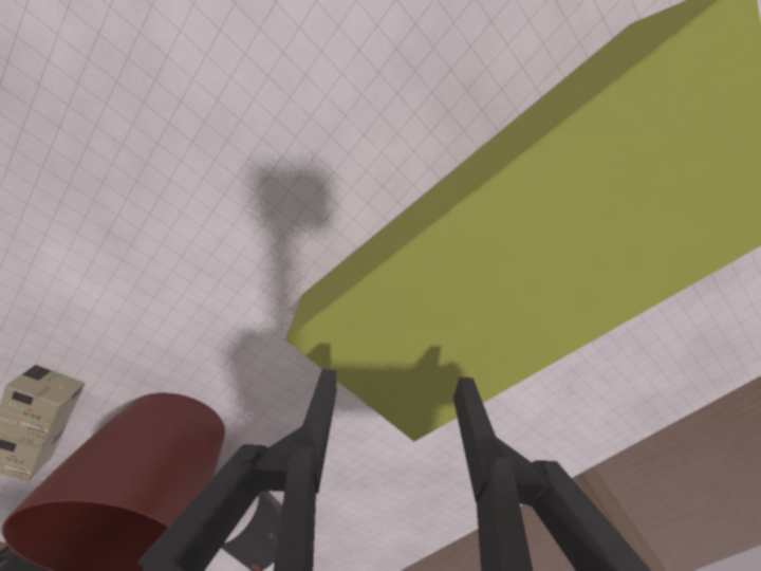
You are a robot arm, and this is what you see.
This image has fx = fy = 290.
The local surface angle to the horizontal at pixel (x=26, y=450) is 0°.
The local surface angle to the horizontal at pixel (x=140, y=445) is 84°.
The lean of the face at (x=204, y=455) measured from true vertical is 7°.
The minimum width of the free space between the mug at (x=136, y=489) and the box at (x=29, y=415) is 0.026 meters.
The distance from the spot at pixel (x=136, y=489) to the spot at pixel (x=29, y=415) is 0.106 meters.
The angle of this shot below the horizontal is 63°.
